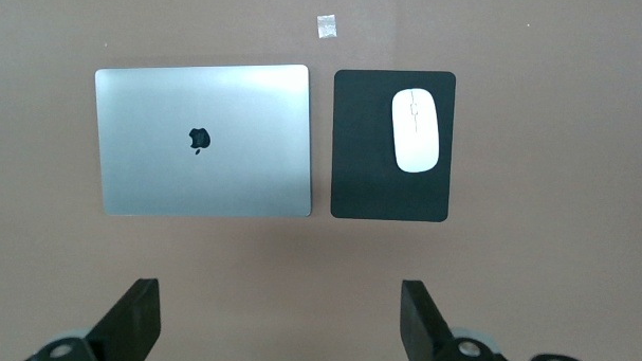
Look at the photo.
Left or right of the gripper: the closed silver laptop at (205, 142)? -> Should be left.
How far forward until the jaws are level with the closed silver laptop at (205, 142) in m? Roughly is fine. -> 0.41m from the fingertips.
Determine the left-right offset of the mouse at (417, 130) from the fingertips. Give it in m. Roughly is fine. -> Roughly 0.15m to the right.
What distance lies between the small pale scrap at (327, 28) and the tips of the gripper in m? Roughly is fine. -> My estimate: 0.44m.
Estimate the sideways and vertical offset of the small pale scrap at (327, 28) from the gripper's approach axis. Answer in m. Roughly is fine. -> You'd move 0.04m to the right and 0.17m up.
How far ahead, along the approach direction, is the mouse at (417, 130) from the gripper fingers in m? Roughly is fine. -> 0.38m along the approach axis.
